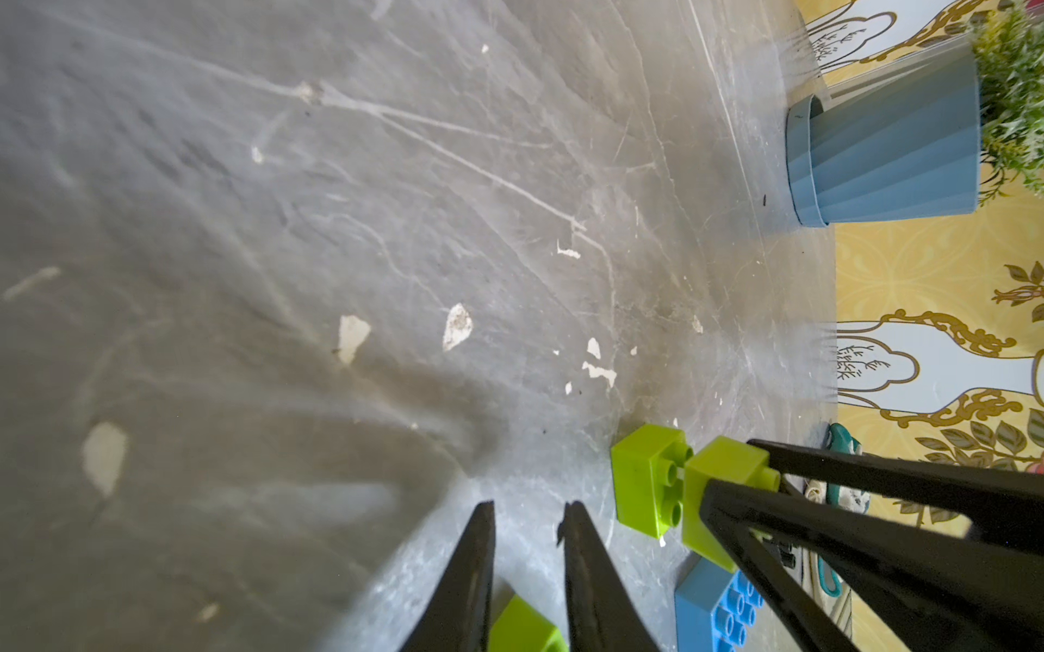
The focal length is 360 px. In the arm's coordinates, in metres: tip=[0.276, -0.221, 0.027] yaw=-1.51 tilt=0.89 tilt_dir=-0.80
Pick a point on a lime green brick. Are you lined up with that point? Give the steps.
Lime green brick: at (730, 460)
Where the gripper would land if it went straight down: (476, 497)
Offset right in the picture: about 0.084 m
Offset up in the picture: about 0.003 m
Picture right, in the arm's axes = (cos(yaw), sin(yaw)) = (cos(-1.51), sin(-1.51)) = (0.061, -0.998)
Picture up, in the arm's axes = (-sin(yaw), cos(yaw)) = (0.998, 0.061)
Move = offset right * picture right + offset up * picture up = 0.084 * (0.061, -0.998) + 0.003 * (0.998, 0.061) = (0.008, -0.084) m
Goal = tip + move = (0.276, -0.221) + (0.008, -0.084) = (0.284, -0.305) m
Length of the move = sqrt(0.008^2 + (-0.084)^2) = 0.084 m
Lined up (within 0.02 m)? 0.084 >= 0.02, so no
